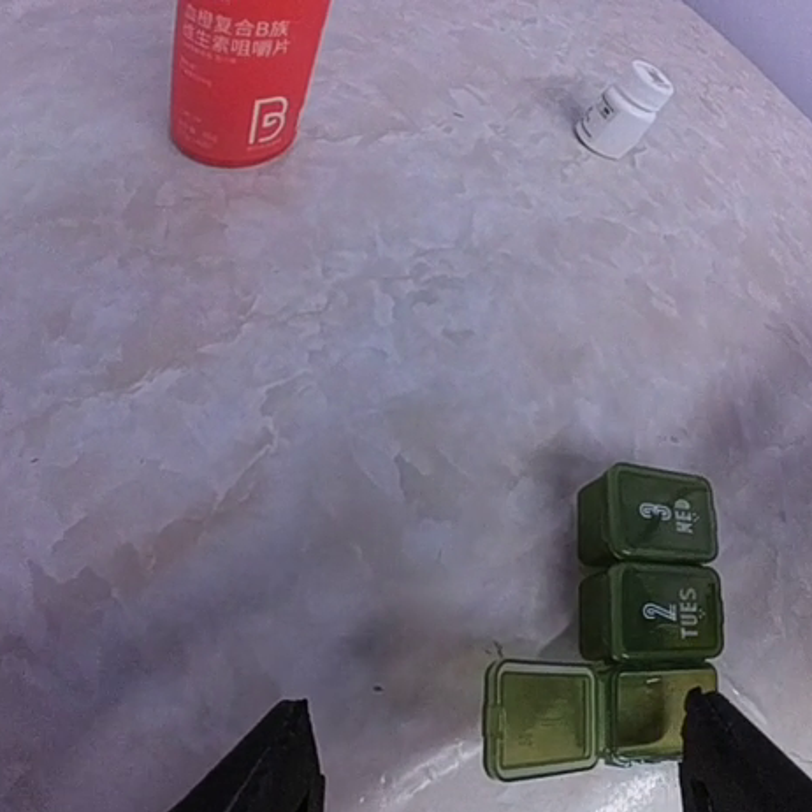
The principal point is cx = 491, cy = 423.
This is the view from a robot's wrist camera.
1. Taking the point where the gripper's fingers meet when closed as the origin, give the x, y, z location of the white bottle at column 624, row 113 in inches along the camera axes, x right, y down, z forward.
(2.5, -8.0, 7.1)
